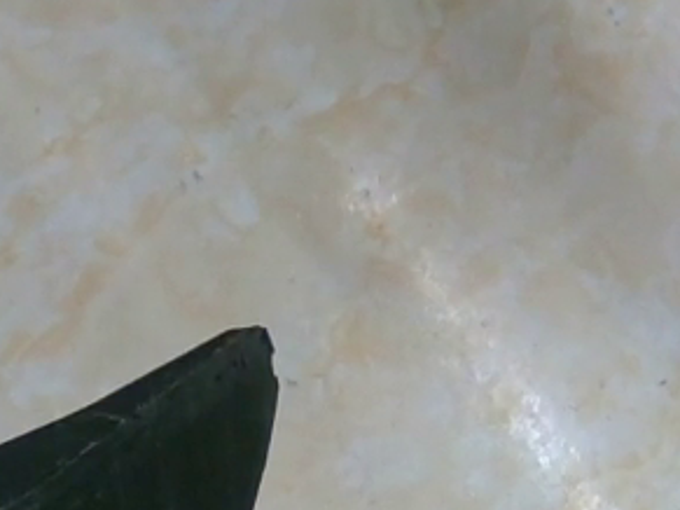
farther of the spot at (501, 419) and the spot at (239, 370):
spot at (501, 419)
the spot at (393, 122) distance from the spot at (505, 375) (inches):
4.7
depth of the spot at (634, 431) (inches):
17.5
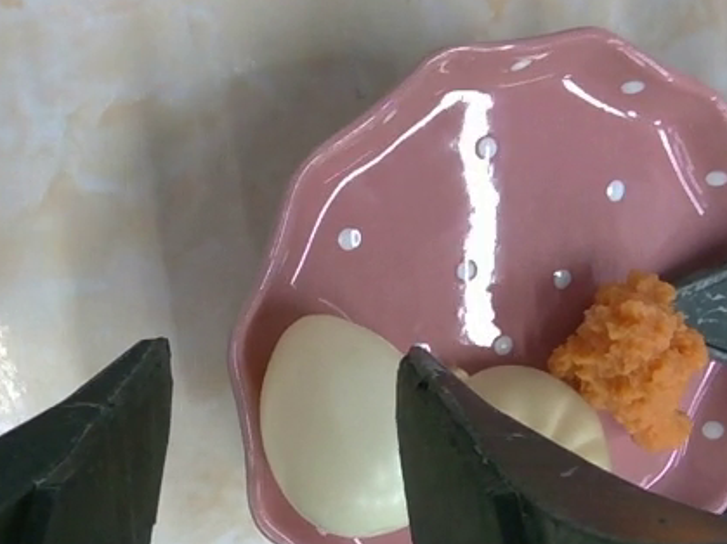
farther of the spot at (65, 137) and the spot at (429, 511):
spot at (65, 137)
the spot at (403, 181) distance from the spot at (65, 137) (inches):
4.3
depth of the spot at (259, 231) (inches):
10.7
